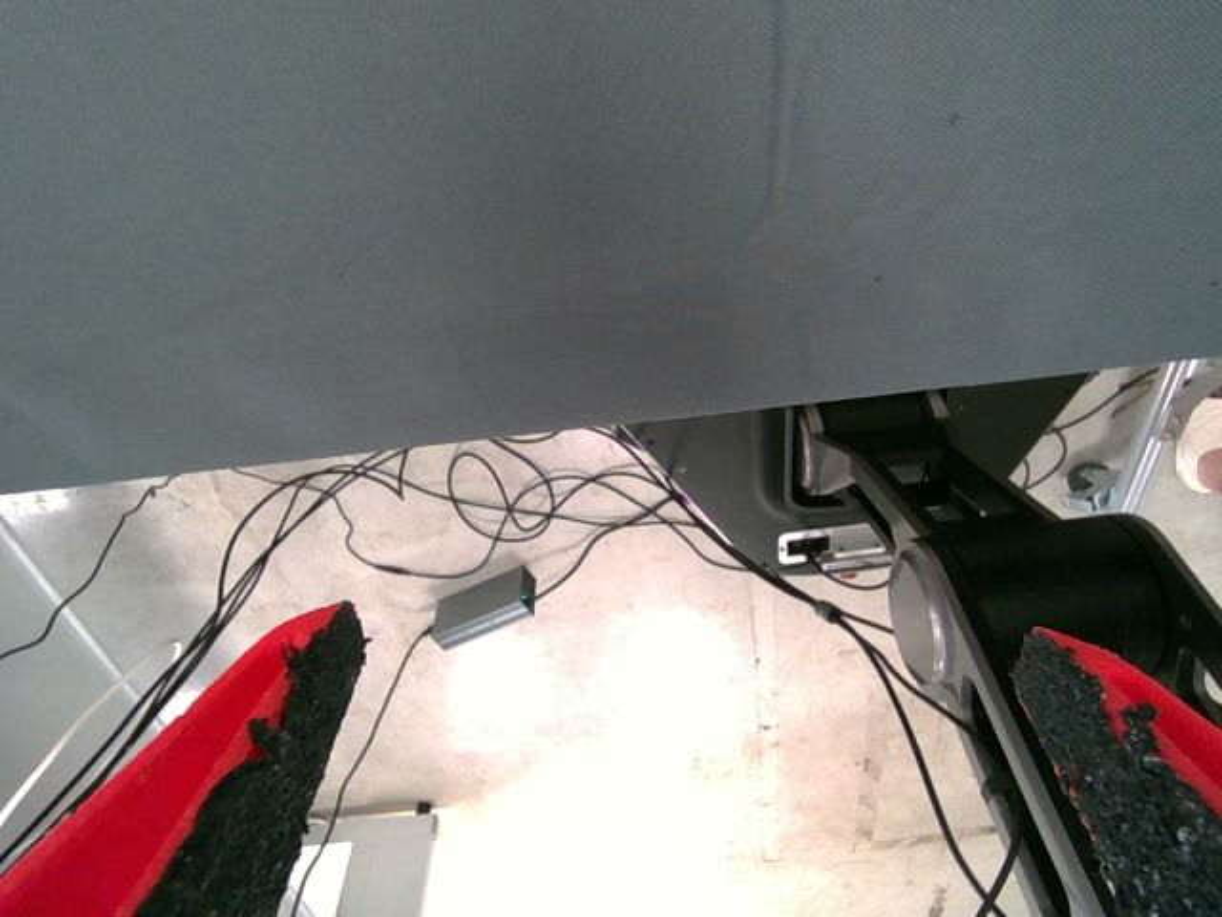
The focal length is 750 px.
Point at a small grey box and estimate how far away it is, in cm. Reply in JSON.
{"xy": [493, 602], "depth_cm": 139.0}
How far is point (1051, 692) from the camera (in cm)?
9.2
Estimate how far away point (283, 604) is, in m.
1.461
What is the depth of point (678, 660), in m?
1.608
